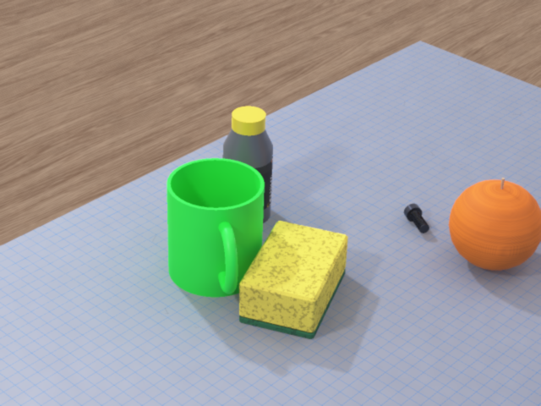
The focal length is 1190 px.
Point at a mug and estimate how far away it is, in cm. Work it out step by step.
Position in the image: (213, 232)
Edge pixels: (215, 158), (215, 296)
Size in pixels = 296 − 158 = 138 px
Real size ≈ 11.8 cm
Depth = focal length × real size ÷ size in pixels = 1190 × 11.8 ÷ 138 = 101.8 cm
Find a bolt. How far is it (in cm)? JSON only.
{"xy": [416, 217], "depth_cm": 108.9}
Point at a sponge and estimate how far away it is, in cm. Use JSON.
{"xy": [293, 279], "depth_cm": 95.5}
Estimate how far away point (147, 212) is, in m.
1.10
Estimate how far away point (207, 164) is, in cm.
101.7
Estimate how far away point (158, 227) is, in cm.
108.4
